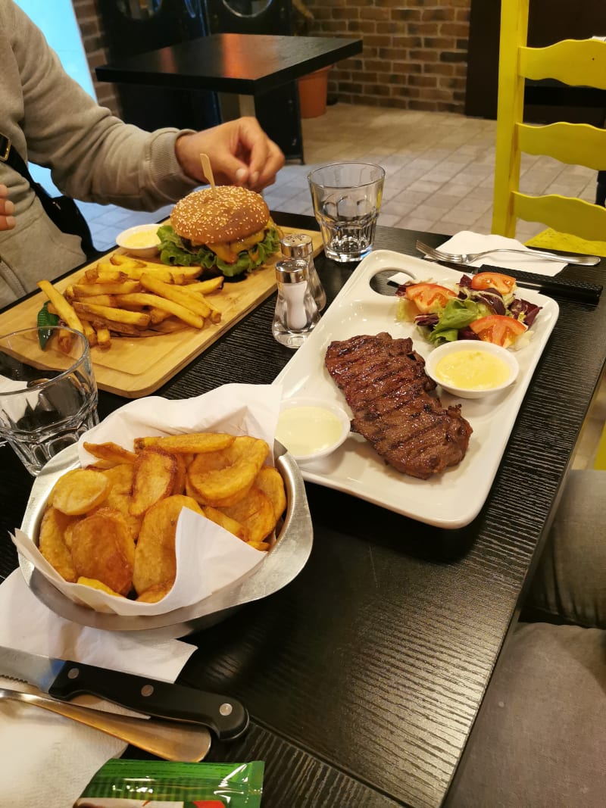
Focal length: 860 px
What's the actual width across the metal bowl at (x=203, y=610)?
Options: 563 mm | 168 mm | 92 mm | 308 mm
168 mm
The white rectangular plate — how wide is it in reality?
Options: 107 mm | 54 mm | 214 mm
214 mm
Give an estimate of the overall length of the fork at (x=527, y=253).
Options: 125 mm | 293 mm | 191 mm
191 mm
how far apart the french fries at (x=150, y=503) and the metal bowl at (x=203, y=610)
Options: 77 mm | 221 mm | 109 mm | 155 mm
77 mm
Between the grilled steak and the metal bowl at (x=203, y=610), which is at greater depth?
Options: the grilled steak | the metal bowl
the grilled steak
